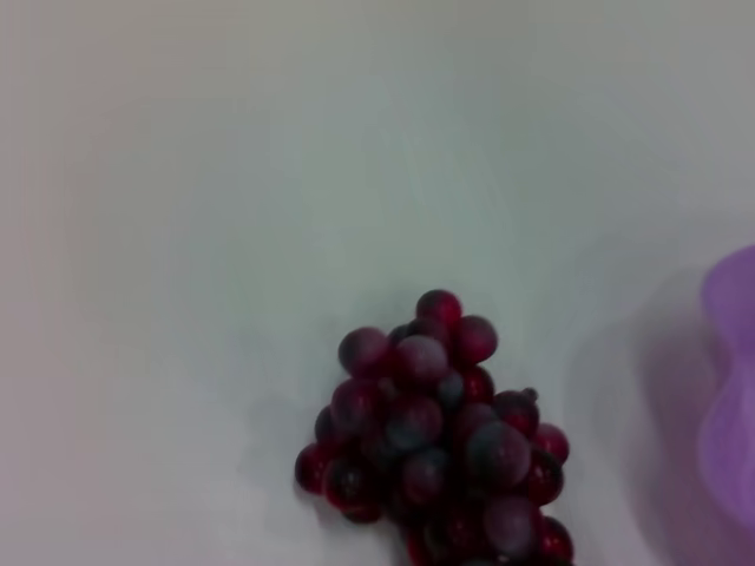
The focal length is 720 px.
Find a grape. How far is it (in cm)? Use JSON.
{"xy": [512, 519], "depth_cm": 20.6}
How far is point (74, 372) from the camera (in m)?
0.28
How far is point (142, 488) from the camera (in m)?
0.26
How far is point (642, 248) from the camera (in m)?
0.34
